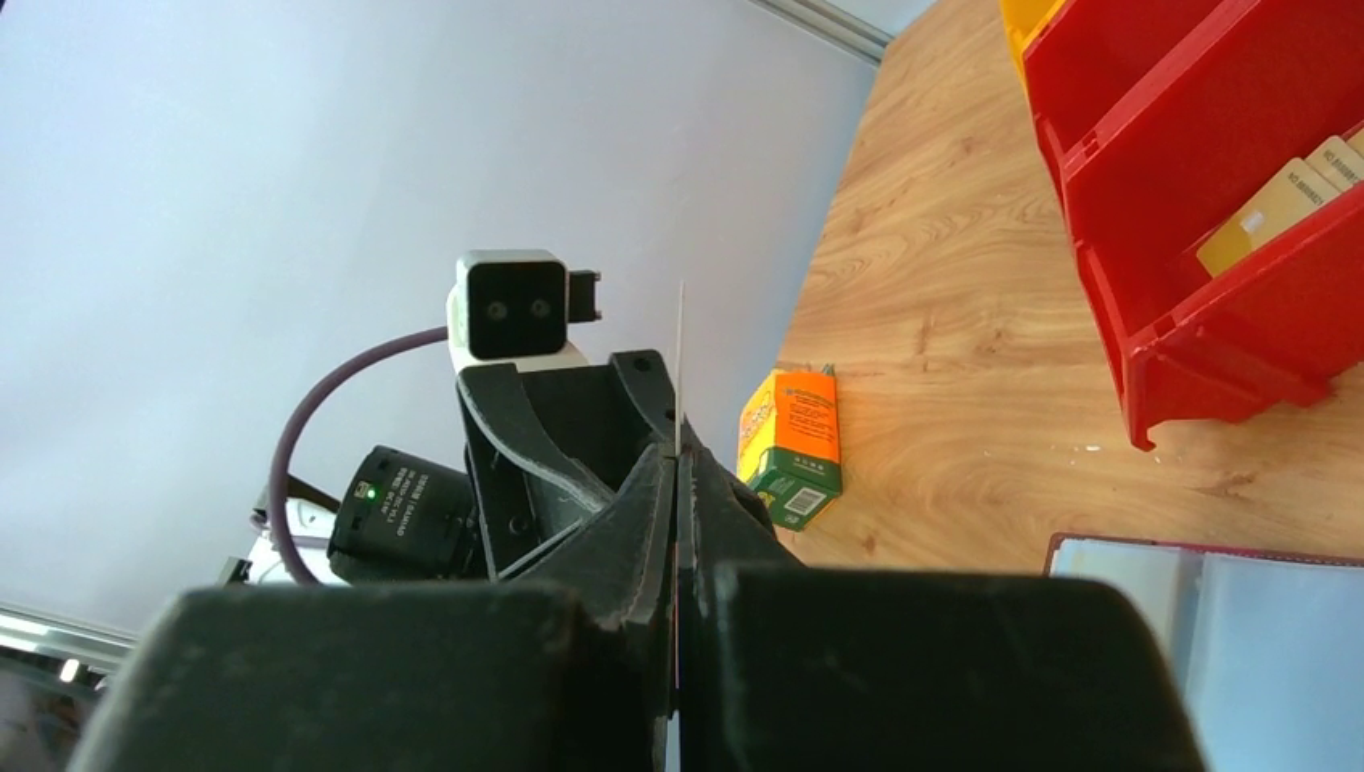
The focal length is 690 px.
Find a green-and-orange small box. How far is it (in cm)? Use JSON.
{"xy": [788, 425], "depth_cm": 60.6}
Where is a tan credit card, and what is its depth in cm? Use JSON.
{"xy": [1295, 193], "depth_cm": 28.8}
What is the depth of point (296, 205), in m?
0.783
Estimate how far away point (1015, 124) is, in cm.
53.0
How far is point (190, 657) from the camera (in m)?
0.033
